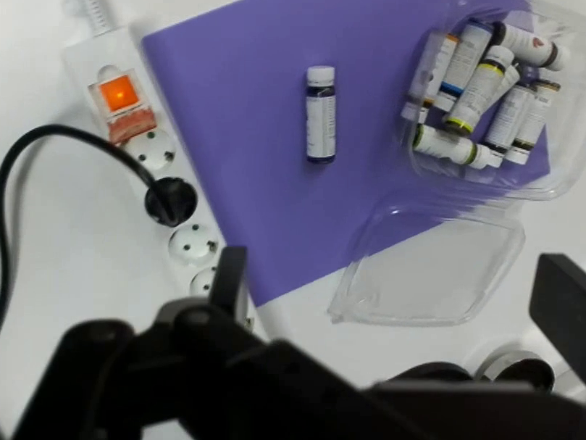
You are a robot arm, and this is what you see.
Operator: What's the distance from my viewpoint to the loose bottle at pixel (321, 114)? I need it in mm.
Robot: Somewhere near 428 mm.
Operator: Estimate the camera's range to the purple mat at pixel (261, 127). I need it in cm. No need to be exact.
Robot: Somewhere near 44 cm.
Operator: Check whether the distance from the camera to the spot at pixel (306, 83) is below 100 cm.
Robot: yes
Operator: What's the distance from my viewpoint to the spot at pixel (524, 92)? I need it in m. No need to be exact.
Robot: Close to 0.47 m.
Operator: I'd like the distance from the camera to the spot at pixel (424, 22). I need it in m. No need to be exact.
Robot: That's 0.45 m.
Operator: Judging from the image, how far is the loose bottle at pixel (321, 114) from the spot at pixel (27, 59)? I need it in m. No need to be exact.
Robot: They're about 0.22 m apart.
